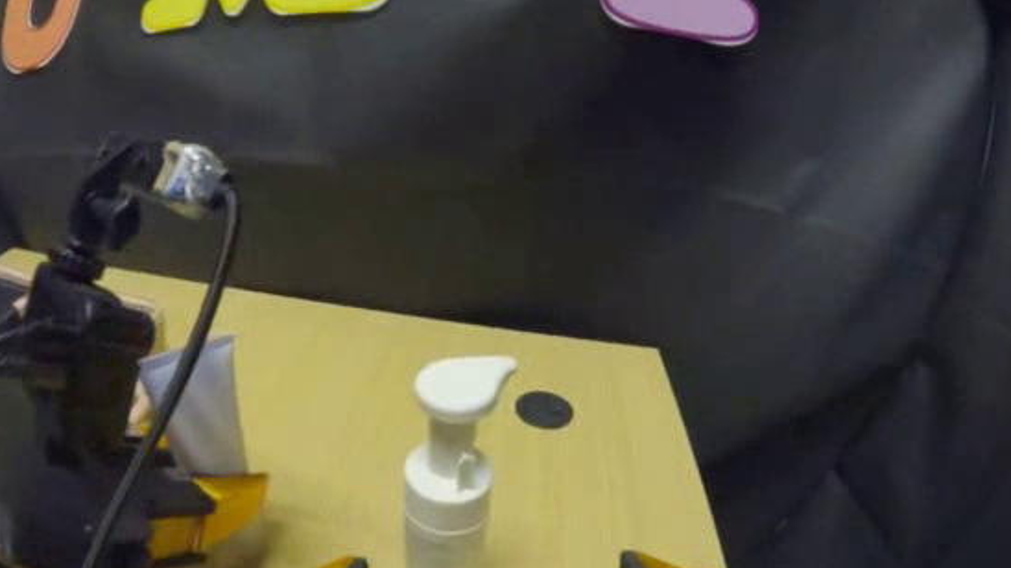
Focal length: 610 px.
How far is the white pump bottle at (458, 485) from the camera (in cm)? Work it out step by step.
Real span ≈ 4.4 cm
Opposite edges: (404, 476), (492, 491)
Span in pixels = √((492 - 404)² + (491 - 476)²) = 89 px
Depth = focal length × real span / span in pixels = 610 × 4.4 / 89 = 30.2 cm
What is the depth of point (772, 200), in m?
0.619
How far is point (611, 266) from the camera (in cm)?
68.6
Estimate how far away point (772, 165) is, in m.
0.598
